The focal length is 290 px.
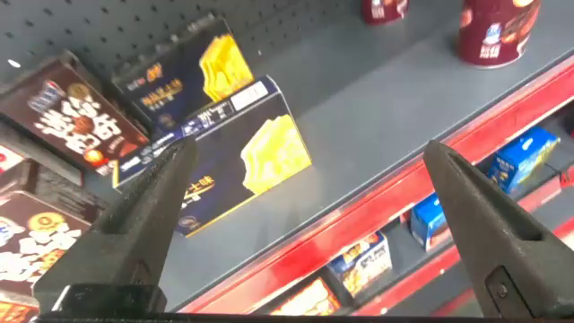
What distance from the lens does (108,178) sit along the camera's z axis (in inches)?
16.42

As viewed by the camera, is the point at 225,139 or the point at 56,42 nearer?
the point at 225,139

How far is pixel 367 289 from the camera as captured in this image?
61.1 cm

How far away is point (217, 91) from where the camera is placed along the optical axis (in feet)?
1.43

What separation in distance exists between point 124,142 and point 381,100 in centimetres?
34.5

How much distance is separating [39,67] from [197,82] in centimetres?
17.4

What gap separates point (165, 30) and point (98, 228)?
1.259ft

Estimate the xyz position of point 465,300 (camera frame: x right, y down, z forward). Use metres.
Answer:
(0.530, 0.406, 0.871)

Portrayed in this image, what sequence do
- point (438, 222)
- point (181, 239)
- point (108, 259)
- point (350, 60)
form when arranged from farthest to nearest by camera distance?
1. point (438, 222)
2. point (350, 60)
3. point (181, 239)
4. point (108, 259)

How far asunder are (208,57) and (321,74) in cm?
15.7

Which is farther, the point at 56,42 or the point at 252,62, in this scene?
the point at 252,62

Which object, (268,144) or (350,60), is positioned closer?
(268,144)

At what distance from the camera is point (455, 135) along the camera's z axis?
29.1 cm

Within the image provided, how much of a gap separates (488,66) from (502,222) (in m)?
0.32

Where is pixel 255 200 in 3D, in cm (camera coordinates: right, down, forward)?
(-3.5, 3.9, 32.2)

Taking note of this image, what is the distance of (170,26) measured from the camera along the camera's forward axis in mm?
389

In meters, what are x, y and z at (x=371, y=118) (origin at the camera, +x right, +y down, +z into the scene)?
(0.097, -0.052, 0.337)

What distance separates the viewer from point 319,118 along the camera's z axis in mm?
362

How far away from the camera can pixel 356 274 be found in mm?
537

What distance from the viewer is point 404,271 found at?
61.5 cm

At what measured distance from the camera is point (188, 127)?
257 millimetres

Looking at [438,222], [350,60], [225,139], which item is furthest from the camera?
[438,222]

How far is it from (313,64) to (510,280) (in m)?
0.40
